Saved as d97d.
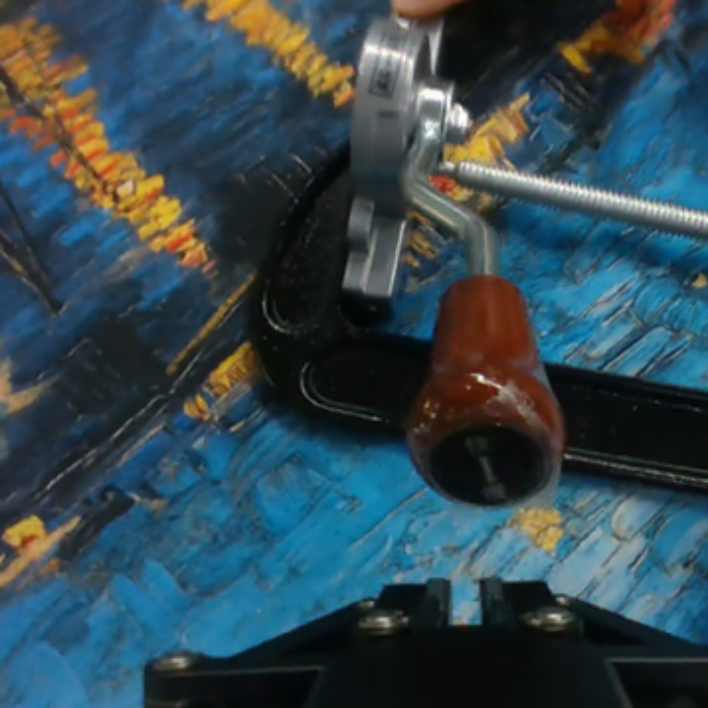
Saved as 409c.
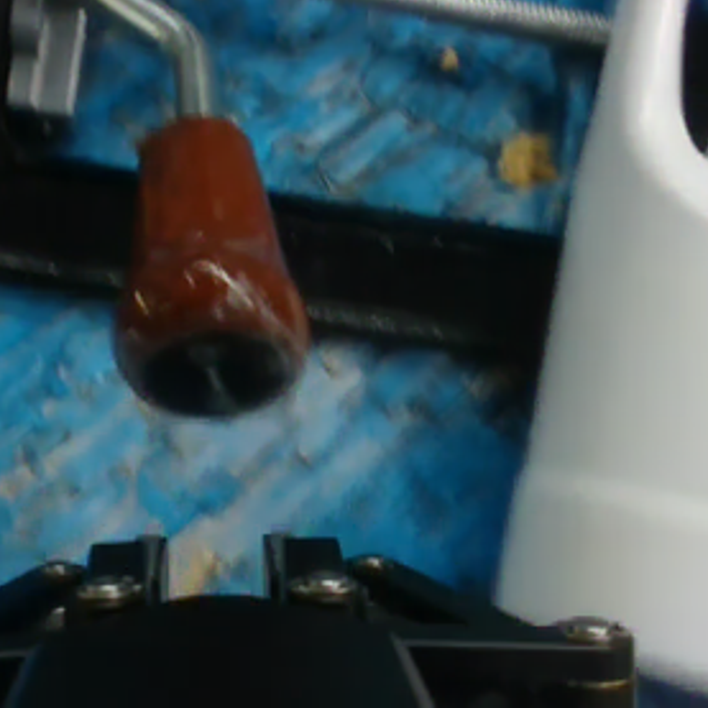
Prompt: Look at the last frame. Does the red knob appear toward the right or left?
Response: left

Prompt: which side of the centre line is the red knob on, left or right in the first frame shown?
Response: right

